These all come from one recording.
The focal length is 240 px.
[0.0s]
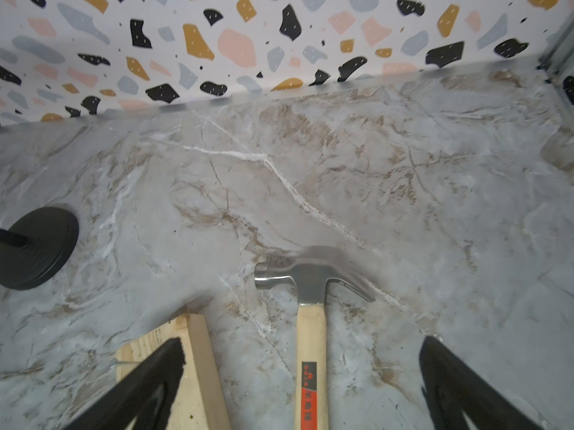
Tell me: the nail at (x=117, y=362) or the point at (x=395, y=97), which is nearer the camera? the nail at (x=117, y=362)
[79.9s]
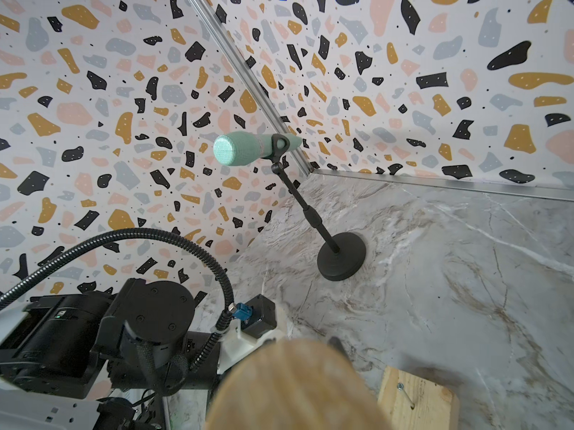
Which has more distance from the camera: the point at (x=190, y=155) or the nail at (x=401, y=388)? the point at (x=190, y=155)
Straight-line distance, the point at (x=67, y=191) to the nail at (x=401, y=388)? approx. 807 mm
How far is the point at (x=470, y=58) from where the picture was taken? approx. 348 mm
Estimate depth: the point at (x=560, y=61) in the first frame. approx. 337 mm
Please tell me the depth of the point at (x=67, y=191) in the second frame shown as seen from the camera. approx. 636 mm
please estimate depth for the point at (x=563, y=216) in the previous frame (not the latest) approx. 252 mm
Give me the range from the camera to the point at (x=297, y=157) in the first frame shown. approx. 353 mm
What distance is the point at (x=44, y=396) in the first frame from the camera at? approx. 292 mm
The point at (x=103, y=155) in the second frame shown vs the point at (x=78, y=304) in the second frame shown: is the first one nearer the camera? no
